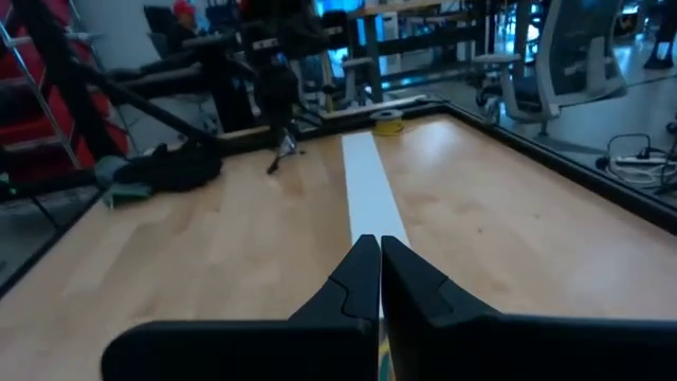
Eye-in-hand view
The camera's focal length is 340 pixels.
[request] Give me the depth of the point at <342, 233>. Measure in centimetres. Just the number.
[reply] 43.0
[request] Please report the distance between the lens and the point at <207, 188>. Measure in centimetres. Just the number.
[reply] 62.6
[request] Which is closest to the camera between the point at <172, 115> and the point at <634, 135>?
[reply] point at <172, 115>
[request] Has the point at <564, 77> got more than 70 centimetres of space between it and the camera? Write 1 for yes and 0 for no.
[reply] 1
